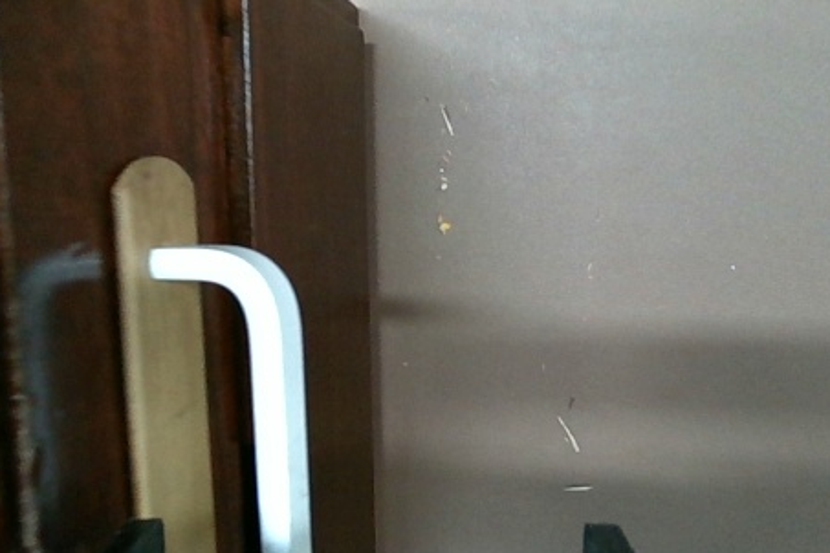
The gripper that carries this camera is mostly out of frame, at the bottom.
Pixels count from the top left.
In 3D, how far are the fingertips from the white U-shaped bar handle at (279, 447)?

32 millimeters

